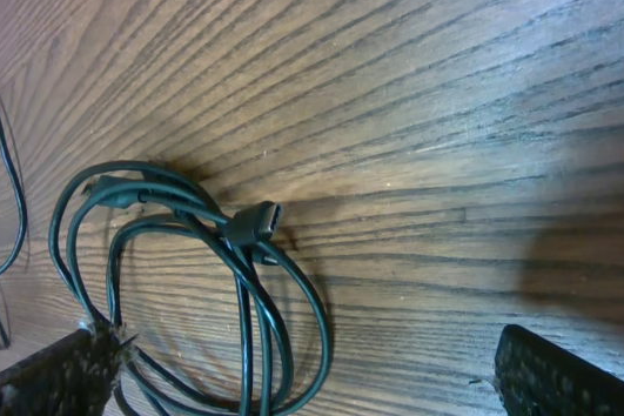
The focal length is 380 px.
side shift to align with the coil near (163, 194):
Left: 6.8 cm
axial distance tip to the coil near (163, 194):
8.7 cm
